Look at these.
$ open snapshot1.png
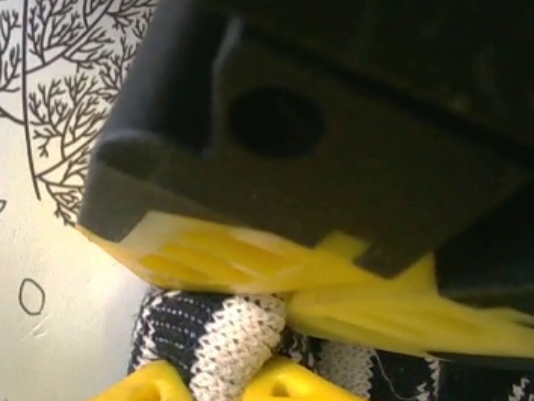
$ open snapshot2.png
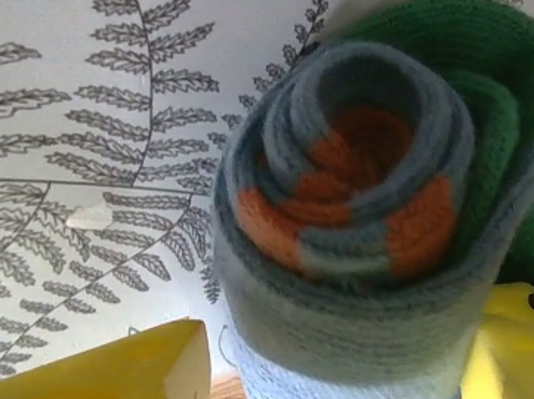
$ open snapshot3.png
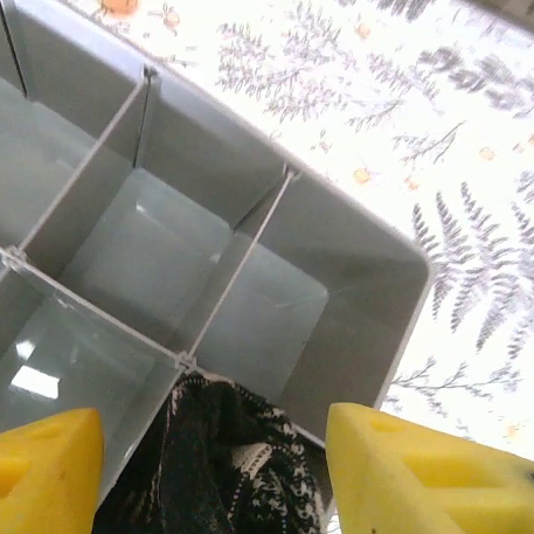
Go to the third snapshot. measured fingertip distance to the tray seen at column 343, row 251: 12 cm.
